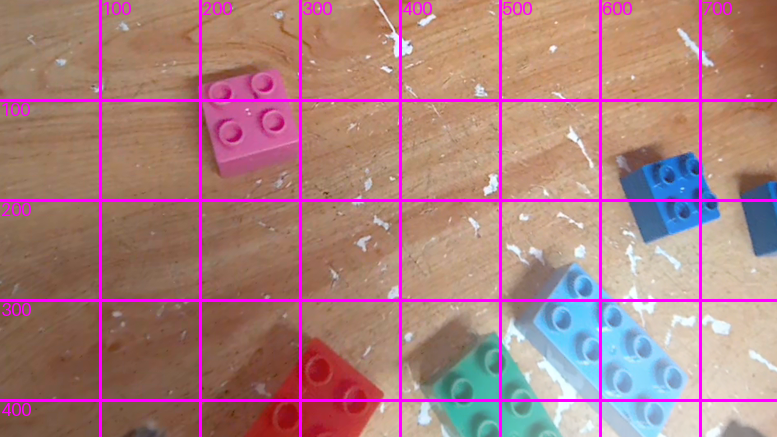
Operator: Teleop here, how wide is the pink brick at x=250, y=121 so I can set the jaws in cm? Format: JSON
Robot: {"result_cm": 3}
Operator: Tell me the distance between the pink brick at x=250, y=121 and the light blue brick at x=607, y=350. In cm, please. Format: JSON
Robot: {"result_cm": 17}
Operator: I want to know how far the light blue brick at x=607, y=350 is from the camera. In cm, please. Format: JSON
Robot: {"result_cm": 22}
